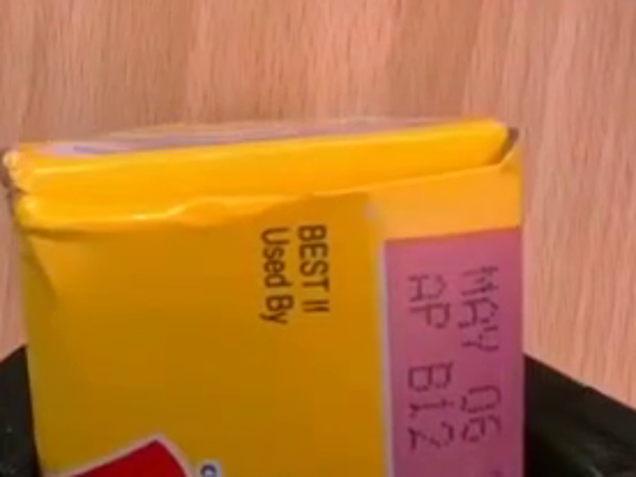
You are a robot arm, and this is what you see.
In this image, the depth of the spot at pixel (494, 28) is roughly 7.2 in.
The camera sees the spot at pixel (466, 21) at a depth of 7.2 in.
Seen from the camera, the spot at pixel (618, 339) lies at a depth of 7.4 in.
The depth at the spot at pixel (362, 70) is 7.1 in.
The depth of the spot at pixel (438, 473) is 2.5 in.
Along the camera's viewing axis, the spot at pixel (326, 192) is 2.3 in out.
The camera sees the spot at pixel (593, 146) at a depth of 7.3 in.
